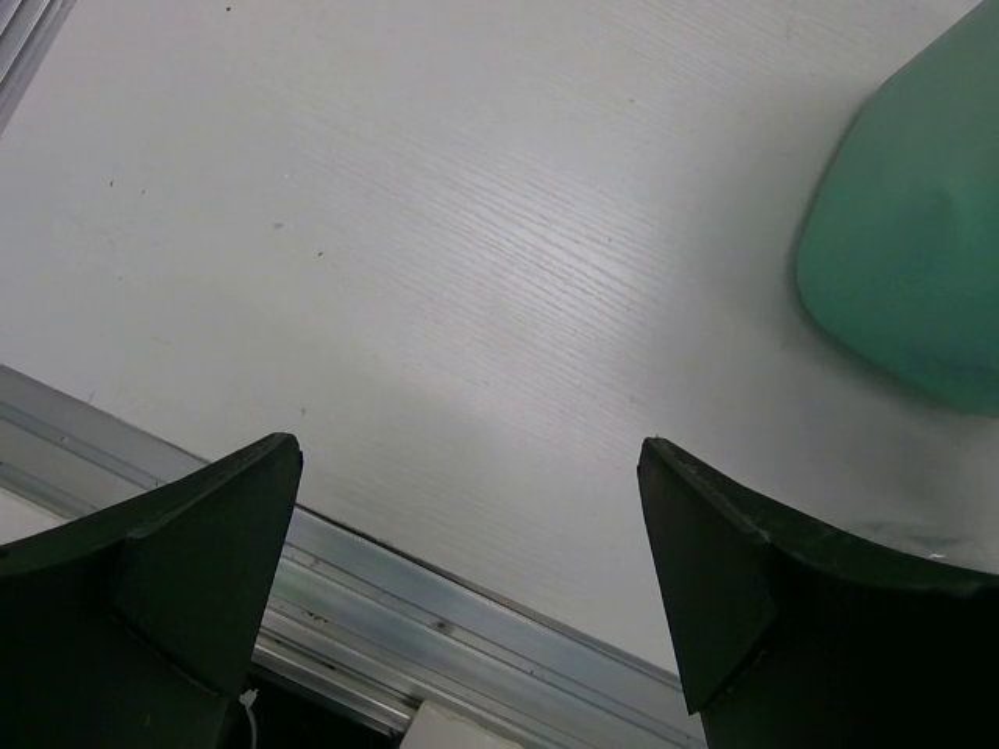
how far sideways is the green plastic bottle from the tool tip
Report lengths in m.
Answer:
Something like 0.199 meters to the right.
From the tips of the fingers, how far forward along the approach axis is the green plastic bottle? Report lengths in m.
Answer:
About 0.152 meters, forward only.
